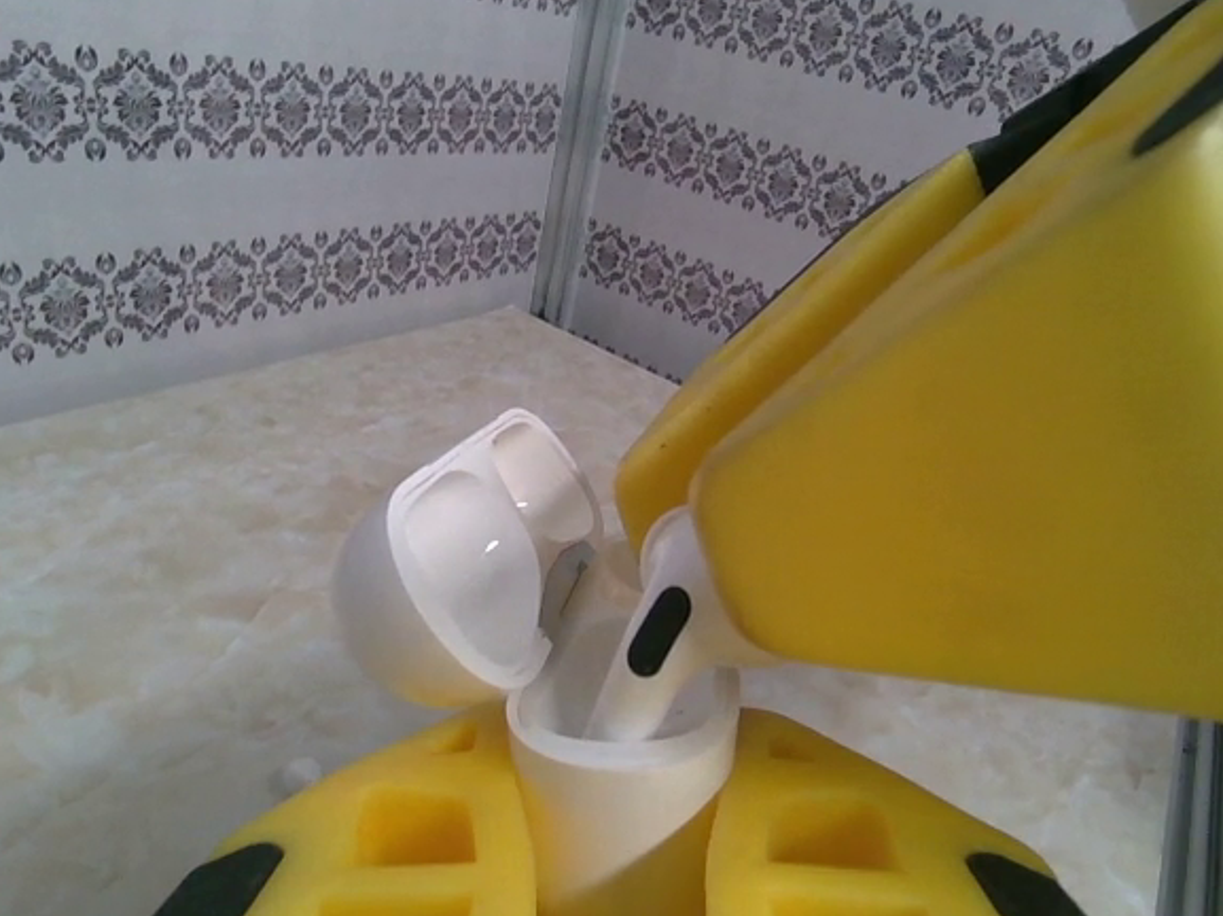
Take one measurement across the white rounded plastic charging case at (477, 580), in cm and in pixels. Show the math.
True size ≈ 2.6 cm
Edges: (409, 477), (538, 671)
Size in pixels = sqrt((538 - 409)^2 + (671 - 477)^2) = 233 px
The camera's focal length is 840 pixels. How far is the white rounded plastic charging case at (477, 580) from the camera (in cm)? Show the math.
Depth = focal length * true size / size in pixels = 840 * 2.6 / 233 = 9.4 cm
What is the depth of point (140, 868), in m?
0.32
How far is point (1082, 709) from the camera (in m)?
0.53
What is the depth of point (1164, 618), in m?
0.05
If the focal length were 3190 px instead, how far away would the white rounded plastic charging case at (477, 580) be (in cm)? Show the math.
Depth = focal length * true size / size in pixels = 3190 * 2.6 / 233 = 35.6 cm
